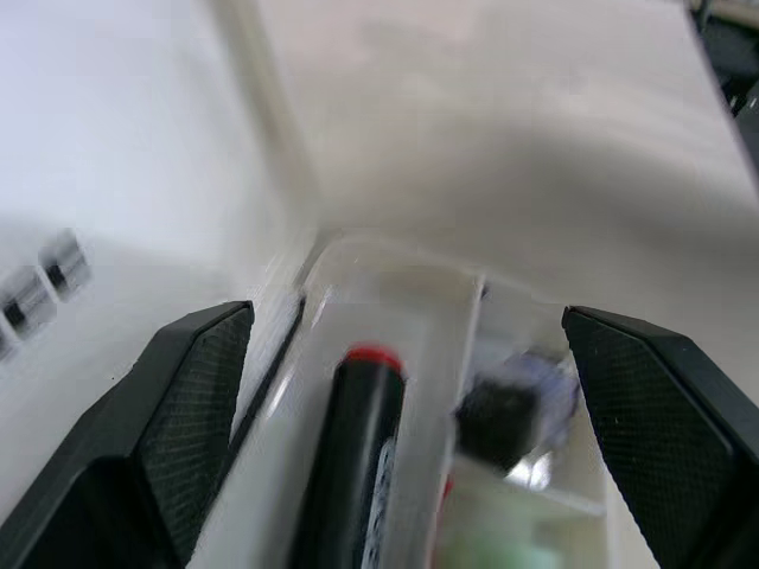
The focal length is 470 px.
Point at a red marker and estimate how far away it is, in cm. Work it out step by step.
Position in the image: (350, 464)
Endpoints: (316, 455), (392, 467)
Span in the image = √((392 - 316)² + (467 - 455)²) = 77 px
Actual span ≈ 1.9 cm
Distance = focal length · actual span / span in the image = 470 · 1.9 / 77 = 11.6 cm
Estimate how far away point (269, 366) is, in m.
0.134
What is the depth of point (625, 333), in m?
0.079
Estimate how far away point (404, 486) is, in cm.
12.2
